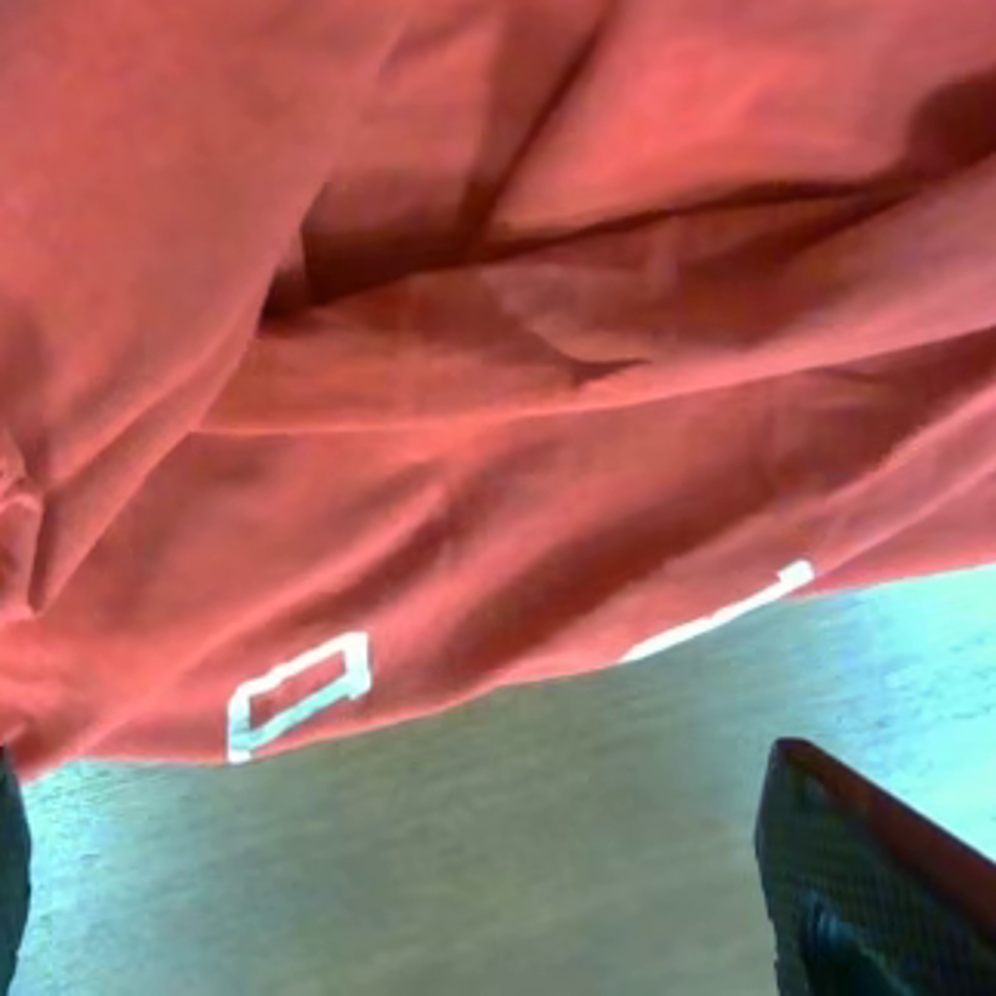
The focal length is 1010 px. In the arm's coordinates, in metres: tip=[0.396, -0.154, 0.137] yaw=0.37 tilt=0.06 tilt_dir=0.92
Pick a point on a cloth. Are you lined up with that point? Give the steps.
Cloth: pixel (340, 288)
Spot straight below the gripper: (364, 375)
Gap right in the image ~ -0.005 m
Gap up in the image ~ 0.013 m
Image right, in the arm's axes = (cos(yaw), sin(yaw)) = (cos(0.37), sin(0.37)) = (0.932, 0.362)
Image up, in the arm's axes = (-sin(yaw), cos(yaw)) = (-0.362, 0.932)
Move = gap right * image right + gap up * image up = -0.005 * (0.932, 0.362) + 0.013 * (-0.362, 0.932) = (-0.009, 0.010) m
Goal = tip + move = (0.396, -0.154) + (-0.009, 0.010) = (0.387, -0.144) m
Length of the move = sqrt((-0.009)**2 + 0.010**2) = 0.013 m
Lined up (within 0.02 m)? 0.013 < 0.02, so yes
